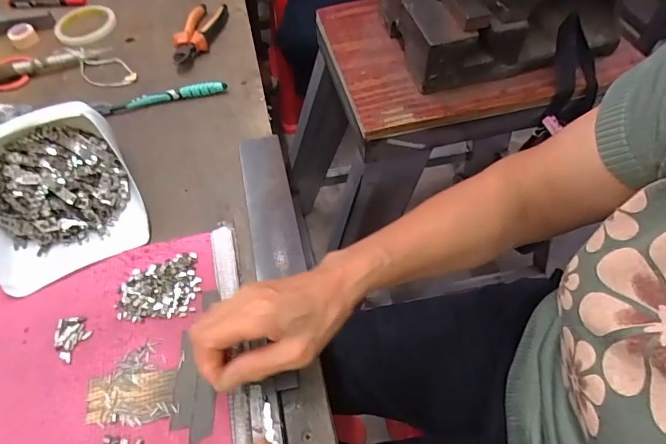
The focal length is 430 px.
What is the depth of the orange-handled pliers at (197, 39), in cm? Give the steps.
Edge pixels: (222, 4), (177, 66)
Actual size parallel to the image plane ≈ 11.7 cm
Apparent size = √((222 - 177)² + (66 - 4)²) = 77 px
Distance from the camera = focal length · actual size / apparent size = 430 · 11.7 / 77 = 65.3 cm
